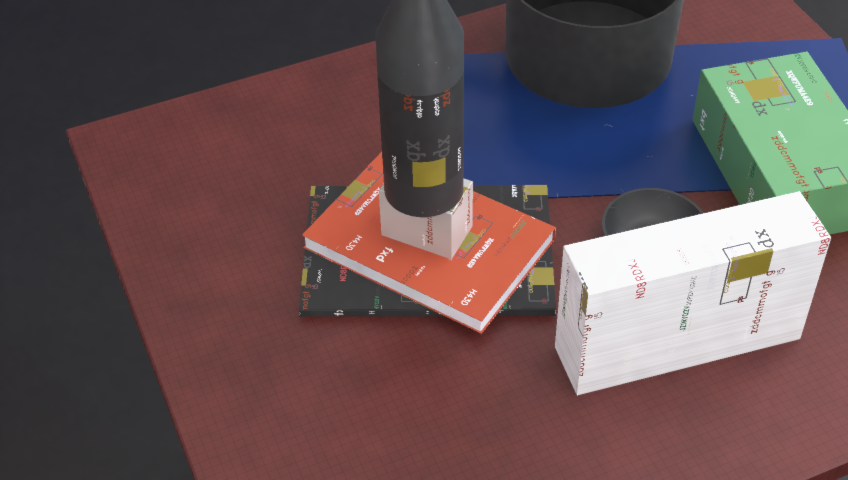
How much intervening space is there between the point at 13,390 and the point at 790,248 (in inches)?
50.96

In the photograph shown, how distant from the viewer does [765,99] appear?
1370 mm

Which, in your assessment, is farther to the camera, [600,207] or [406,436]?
[600,207]

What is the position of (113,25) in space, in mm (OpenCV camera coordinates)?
(-614, -424, 2605)

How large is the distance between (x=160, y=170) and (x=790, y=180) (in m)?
0.658

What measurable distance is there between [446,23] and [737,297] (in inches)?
14.01

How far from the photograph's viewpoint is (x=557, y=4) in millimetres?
1599

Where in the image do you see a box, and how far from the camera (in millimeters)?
[777,133], 1335 millimeters

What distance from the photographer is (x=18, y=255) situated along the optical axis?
2.190 metres

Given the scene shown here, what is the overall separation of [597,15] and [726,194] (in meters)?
0.318

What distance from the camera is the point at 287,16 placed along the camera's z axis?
2.614 metres

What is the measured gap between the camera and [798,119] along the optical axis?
4.423 ft

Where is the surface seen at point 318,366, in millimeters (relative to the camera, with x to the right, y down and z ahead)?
(-99, 119, 1239)

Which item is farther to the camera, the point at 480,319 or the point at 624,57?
the point at 624,57

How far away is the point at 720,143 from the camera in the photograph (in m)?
1.390

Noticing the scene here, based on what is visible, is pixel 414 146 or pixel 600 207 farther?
pixel 600 207

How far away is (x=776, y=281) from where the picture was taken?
1170mm

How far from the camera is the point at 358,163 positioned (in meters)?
1.425
